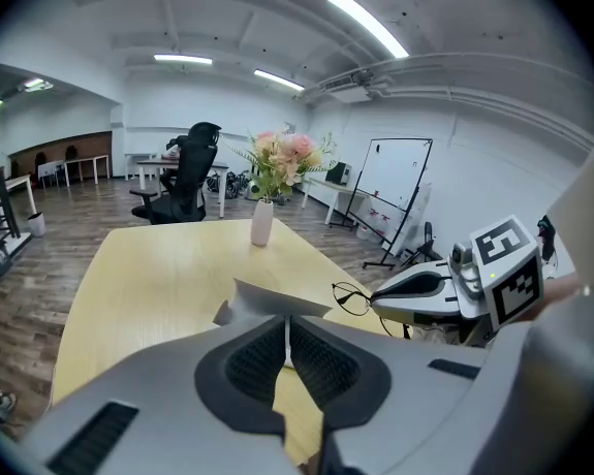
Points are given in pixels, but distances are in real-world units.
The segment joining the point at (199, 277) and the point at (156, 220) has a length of 116 centimetres.
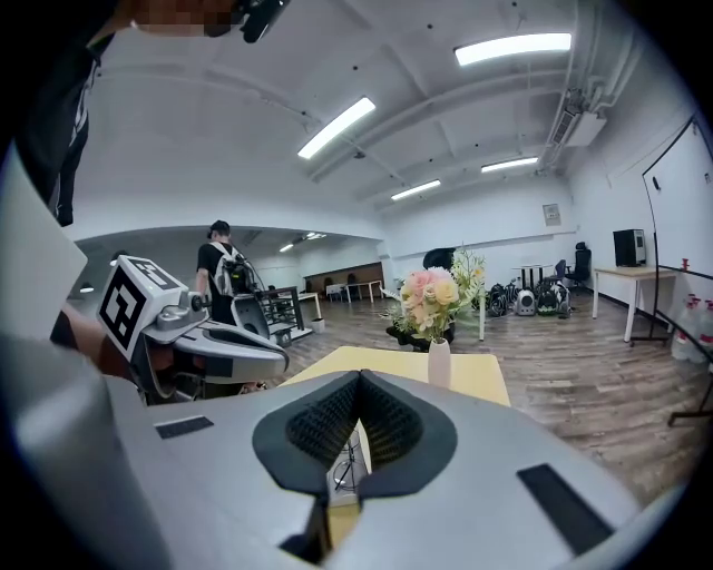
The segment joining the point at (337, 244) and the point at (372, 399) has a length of 659 centimetres.
